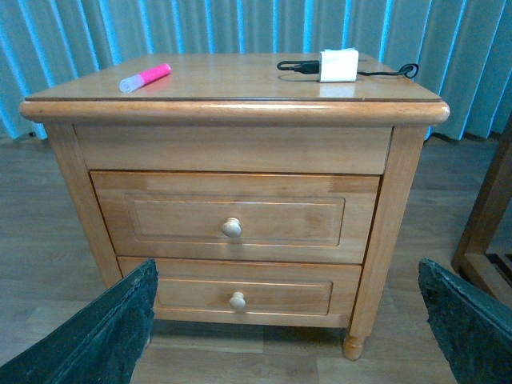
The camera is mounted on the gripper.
Query: Which of the white charger block @ x=338, y=64 or the round wooden knob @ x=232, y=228 sits with a smaller gap to the image's upper border?
Result: the white charger block
Query: Which side of the white charger block @ x=338, y=64 is the midpoint between the white charger block @ x=338, y=64 and the round wooden knob, right or left?
Result: left
Query: If the round wooden knob and the white charger block @ x=338, y=64 swapped places, which one would move rightward in the picture, the round wooden knob or the white charger block @ x=338, y=64?
Result: the round wooden knob
